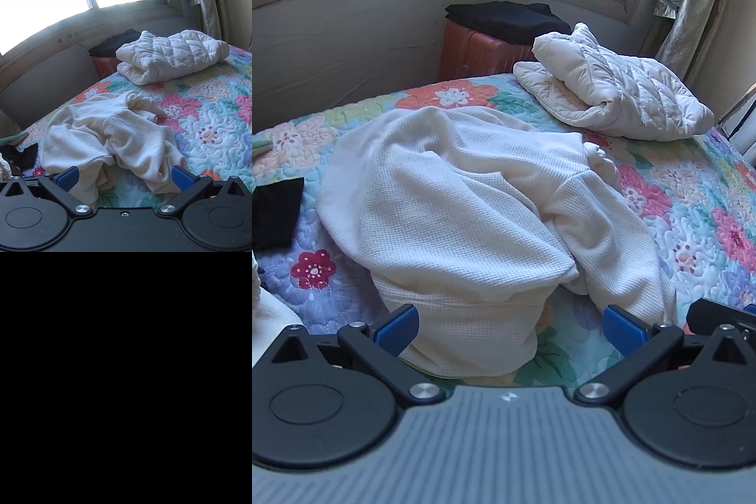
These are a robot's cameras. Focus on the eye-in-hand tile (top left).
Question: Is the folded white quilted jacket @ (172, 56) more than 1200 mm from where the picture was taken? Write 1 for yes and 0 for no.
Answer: 0

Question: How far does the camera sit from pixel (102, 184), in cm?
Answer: Pixel (102, 184) sits about 30.3 cm away.

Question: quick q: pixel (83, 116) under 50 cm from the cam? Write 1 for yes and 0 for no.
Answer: 1

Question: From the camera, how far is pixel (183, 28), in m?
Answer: I'd say 1.079 m.

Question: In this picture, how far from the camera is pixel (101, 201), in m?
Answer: It's roughly 0.273 m from the lens.

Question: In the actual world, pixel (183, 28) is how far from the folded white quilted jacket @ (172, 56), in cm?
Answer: Close to 99.2 cm.

